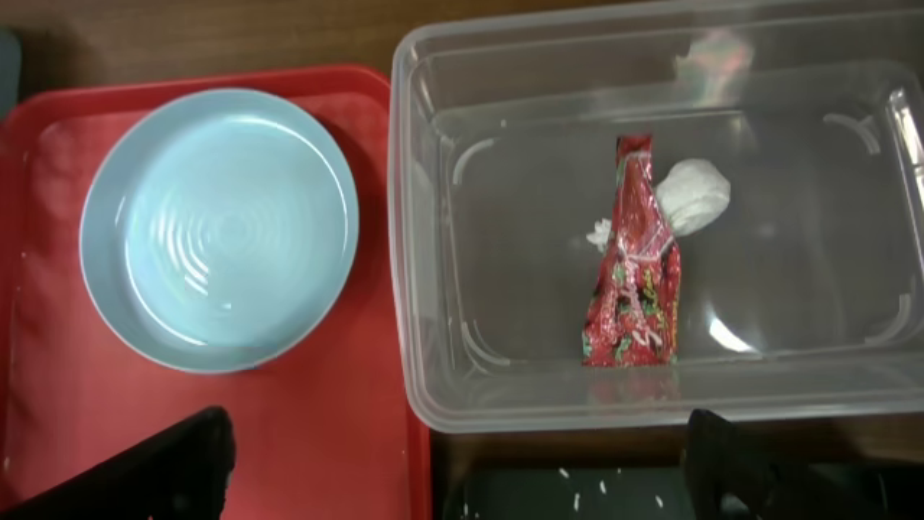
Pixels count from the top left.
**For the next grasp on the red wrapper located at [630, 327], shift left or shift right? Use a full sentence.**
Relative to my fingers, the red wrapper located at [630, 327] is on my right.

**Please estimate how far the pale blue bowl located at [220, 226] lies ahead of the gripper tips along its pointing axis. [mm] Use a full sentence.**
Looking down the gripper's axis, the fingertips are behind the pale blue bowl located at [220, 226] by 223 mm.

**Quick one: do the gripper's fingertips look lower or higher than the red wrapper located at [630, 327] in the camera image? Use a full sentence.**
The gripper's fingertips are lower in the camera image.

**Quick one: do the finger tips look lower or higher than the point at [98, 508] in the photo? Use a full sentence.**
In the photo, the finger tips appear higher than the point at [98, 508].

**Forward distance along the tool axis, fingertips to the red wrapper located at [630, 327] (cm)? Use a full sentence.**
In the gripper's forward direction, the gap from the tips to the red wrapper located at [630, 327] measures 15.9 cm.

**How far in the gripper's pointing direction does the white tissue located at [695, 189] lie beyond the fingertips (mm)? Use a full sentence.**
The fingertips would draw even with the white tissue located at [695, 189] after a forward move of 189 mm.

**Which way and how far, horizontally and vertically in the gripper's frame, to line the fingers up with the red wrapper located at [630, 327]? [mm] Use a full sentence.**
The alignment correction needed for the red wrapper located at [630, 327] in the gripper frame is 99 mm to the right and 78 mm down.

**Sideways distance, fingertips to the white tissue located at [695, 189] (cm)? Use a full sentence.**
The lateral offset of the white tissue located at [695, 189] from the gripper fingertips is 13.5 cm to the right.

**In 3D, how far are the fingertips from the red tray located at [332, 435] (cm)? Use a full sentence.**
From the fingertips, the distance to the red tray located at [332, 435] comes to 22.7 cm.

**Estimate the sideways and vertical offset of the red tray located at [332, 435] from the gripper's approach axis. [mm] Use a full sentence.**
The in-plane displacement from the gripper axis to the red tray located at [332, 435] amounts to 79 mm to the left and 152 mm down.

